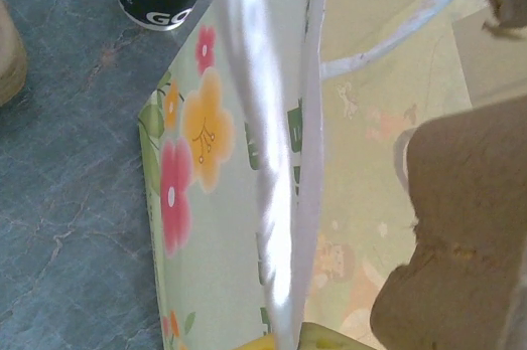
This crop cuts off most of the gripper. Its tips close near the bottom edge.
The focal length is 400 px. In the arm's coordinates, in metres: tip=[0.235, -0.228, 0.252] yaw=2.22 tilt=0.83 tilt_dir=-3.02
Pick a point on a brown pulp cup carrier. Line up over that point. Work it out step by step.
Brown pulp cup carrier: pixel (1, 49)
Spot straight below the gripper: (155, 314)
Gap right in the picture ≈ -0.106 m
Gap up in the picture ≈ 0.153 m
Picture right, in the arm's axes = (cos(yaw), sin(yaw)) = (cos(2.22), sin(2.22)) = (-0.605, 0.797)
Picture up, in the arm's axes = (-sin(yaw), cos(yaw)) = (-0.797, -0.605)
Move = gap right × picture right + gap up × picture up = -0.106 × (-0.605, 0.797) + 0.153 × (-0.797, -0.605) = (-0.058, -0.177) m
Target = tip + move = (0.235, -0.228) + (-0.058, -0.177) = (0.177, -0.405) m
Length of the move = √((-0.058)² + (-0.177)²) = 0.186 m
Lined up to begin with (within 0.02 m)? 0.186 ≥ 0.02, so no
